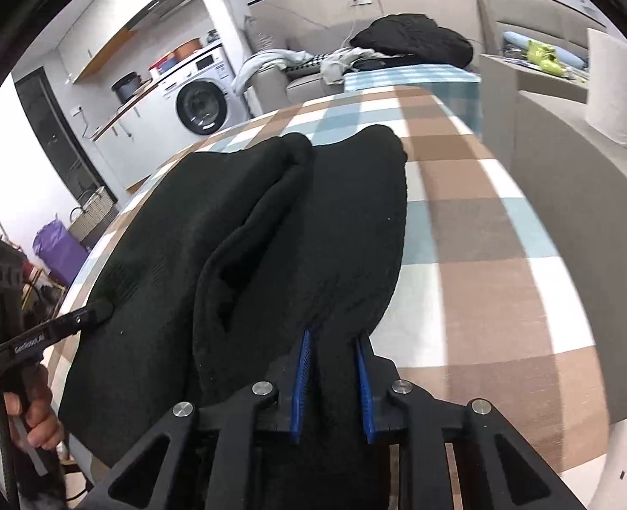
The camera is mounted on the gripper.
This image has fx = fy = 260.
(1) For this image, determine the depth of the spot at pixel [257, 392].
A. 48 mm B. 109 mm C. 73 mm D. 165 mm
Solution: C
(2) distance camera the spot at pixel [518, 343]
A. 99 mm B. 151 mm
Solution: A
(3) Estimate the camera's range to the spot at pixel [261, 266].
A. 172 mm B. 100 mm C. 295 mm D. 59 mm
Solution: A
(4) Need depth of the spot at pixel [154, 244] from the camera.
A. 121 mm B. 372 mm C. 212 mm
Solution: C
